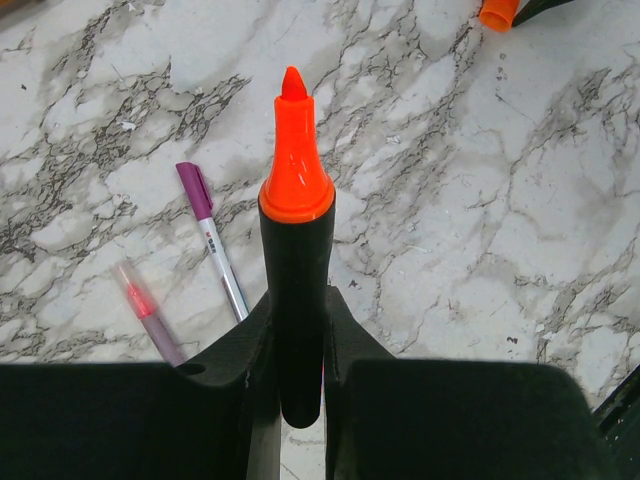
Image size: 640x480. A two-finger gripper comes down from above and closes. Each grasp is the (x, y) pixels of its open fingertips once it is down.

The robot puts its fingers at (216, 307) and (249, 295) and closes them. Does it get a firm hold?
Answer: No

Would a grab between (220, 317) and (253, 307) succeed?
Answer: No

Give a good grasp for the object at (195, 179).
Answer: [[191, 247], [234, 231]]

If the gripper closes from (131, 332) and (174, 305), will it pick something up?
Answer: Yes

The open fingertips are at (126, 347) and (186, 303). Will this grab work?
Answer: Yes

